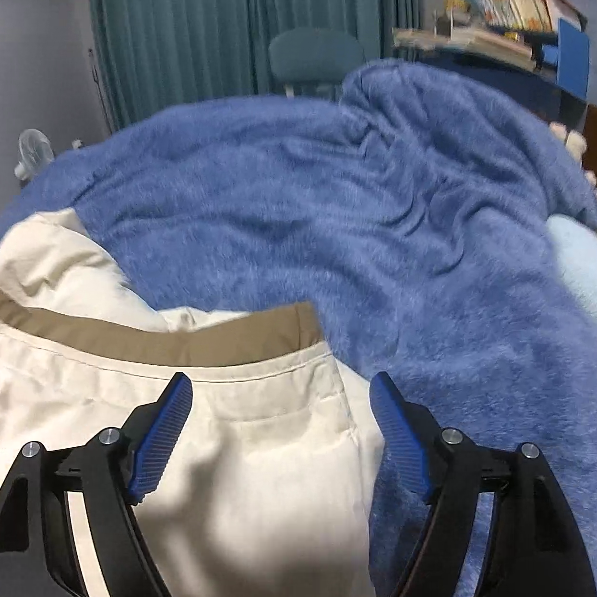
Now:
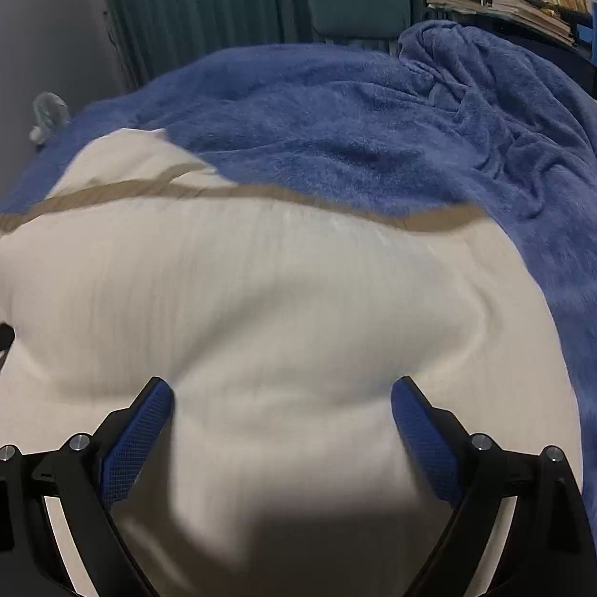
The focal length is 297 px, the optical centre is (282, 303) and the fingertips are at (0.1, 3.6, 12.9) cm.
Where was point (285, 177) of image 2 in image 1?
[188, 250]
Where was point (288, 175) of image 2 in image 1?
[191, 248]
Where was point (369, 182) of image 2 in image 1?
[261, 252]
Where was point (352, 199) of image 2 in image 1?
[241, 272]
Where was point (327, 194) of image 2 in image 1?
[218, 268]
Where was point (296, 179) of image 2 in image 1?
[196, 252]
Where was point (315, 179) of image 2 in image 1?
[210, 252]
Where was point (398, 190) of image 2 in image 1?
[286, 260]
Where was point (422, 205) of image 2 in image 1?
[303, 275]
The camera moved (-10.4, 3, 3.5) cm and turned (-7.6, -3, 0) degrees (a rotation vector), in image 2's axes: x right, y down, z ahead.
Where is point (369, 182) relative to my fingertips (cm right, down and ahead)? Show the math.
In image 1: (261, 252)
Lens distortion: too large to triangulate
Depth by eye ≈ 30.3 cm
Right of the camera ≈ 9.7 cm
Down from the camera ≈ -13.5 cm
Offset = (right, down, depth) − fingertips = (9.7, -13.5, 30.3) − (0.1, 3.6, 12.9) = (9.6, -17.1, 17.4) cm
Between the fingers? no
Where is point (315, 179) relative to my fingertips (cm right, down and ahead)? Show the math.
In image 1: (210, 252)
Lens distortion: small
Without the rotation = (210, 252) rotated by (7.6, 3, 0) degrees = (224, 211)
Shift in x = 224 − 315 = -91 px
Pixels from centre = 224 − 282 = -58 px
Depth = (focal length × move right − pixels from centre × move ahead) / shift = (297 × (-10.4) − (-58) × 3.5) / (-91) = (-3088.8 − (-203)) / (-91) = -2885.8 / (-91) = 31.7 cm
Right of the camera ≈ 3.7 cm
Down from the camera ≈ -14.3 cm
Offset = (right, down, depth) − fingertips = (3.7, -14.3, 31.7) − (0.1, 3.6, 12.9) = (3.6, -17.9, 18.8) cm
Between the fingers? no
